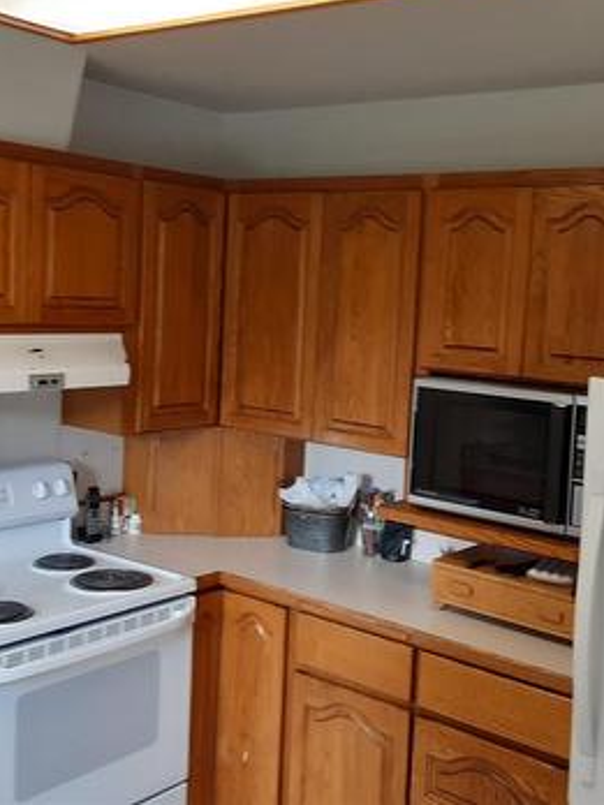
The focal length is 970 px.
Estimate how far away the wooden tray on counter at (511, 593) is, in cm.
254.9
